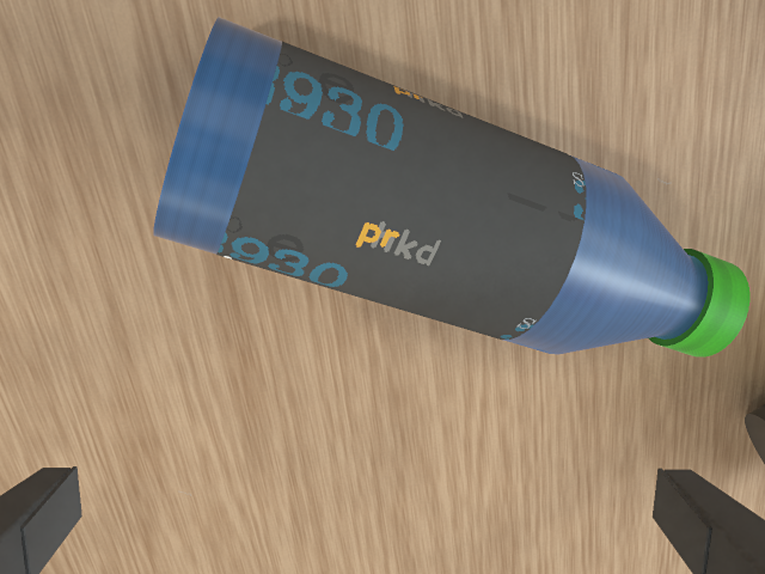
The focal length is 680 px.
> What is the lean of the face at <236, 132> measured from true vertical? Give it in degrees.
70°
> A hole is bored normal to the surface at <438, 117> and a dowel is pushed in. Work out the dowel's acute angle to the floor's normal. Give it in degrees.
67°
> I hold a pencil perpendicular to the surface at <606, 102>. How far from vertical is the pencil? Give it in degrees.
0°
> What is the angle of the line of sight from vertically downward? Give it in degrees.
26°
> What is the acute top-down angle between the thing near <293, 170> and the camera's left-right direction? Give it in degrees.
22°
